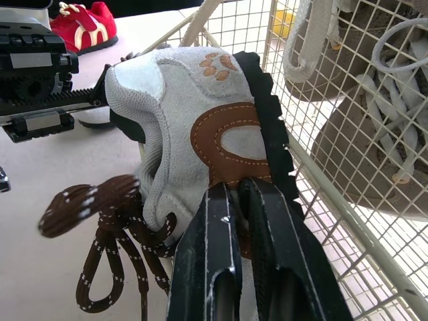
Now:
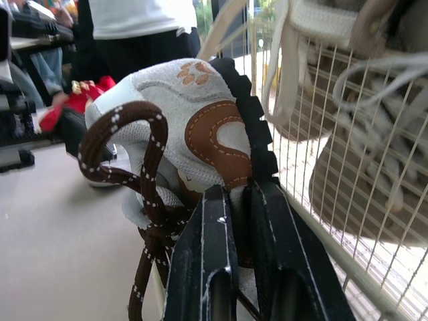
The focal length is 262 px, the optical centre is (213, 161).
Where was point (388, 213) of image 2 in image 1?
[394, 187]
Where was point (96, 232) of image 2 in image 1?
[88, 172]
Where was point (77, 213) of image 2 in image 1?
[67, 151]
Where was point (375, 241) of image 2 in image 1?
[373, 210]
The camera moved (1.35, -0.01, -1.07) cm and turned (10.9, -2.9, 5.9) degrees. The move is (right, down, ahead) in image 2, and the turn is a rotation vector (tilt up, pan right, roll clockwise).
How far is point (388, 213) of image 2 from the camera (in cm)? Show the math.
In image 1: (394, 187)
Lens distortion: small
With the camera's turn undone = (394, 187) rotated by (-10.9, 2.9, -5.9) degrees = (425, 220)
Parallax in x = 425 - 388 = 37 px
Pixels from centre = 425 - 213 = 212 px
Depth = (focal length × move right - pixels from centre × move ahead) / parallax = (262 × 1.35 - 212 × (-1.07)) / 37 = (353.7 - (-226.84)) / 37 = 580.54 / 37 = 15.7 cm
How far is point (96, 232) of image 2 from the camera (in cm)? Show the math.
In image 1: (88, 172)
Lens distortion: small
With the camera's turn undone = (88, 172) rotated by (-10.9, 2.9, -5.9) degrees = (105, 234)
Parallax in x = 105 - 96 = 9 px, too small to triangulate
Depth by eye ≈ 29.1 cm
